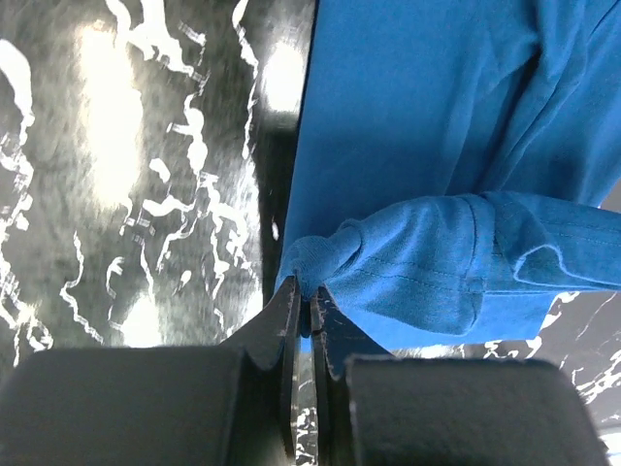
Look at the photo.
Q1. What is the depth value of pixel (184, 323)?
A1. approx. 244 millimeters

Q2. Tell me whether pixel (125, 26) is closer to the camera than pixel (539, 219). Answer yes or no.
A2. yes

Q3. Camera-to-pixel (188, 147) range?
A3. approx. 181 millimeters

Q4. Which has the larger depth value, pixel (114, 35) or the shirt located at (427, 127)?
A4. the shirt located at (427, 127)

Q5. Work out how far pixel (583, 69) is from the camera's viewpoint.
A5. approx. 175 millimeters

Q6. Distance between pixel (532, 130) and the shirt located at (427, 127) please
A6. approx. 56 millimeters

